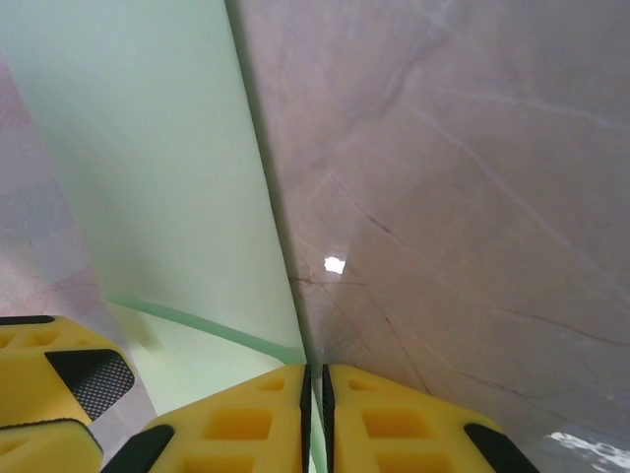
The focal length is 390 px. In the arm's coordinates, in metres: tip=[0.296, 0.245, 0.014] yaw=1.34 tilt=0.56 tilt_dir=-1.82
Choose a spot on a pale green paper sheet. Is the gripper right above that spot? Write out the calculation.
Pale green paper sheet: at (130, 84)
Spot straight below the gripper: (324, 373)
Gap right in the picture ~ -0.051 m
Gap up in the picture ~ 0.066 m
Picture right, in the arm's axes = (cos(yaw), sin(yaw)) = (cos(1.34), sin(1.34)) = (0.229, 0.973)
Picture up, in the arm's axes = (-sin(yaw), cos(yaw)) = (-0.973, 0.229)
Move = gap right * picture right + gap up * picture up = -0.051 * (0.229, 0.973) + 0.066 * (-0.973, 0.229) = (-0.076, -0.035) m
Target = tip + move = (0.296, 0.245) + (-0.076, -0.035) = (0.220, 0.210) m
Distance to move = sqrt((-0.076)**2 + (-0.035)**2) = 0.084 m
Lined up (within 0.02 m)? 0.084 >= 0.02, so no
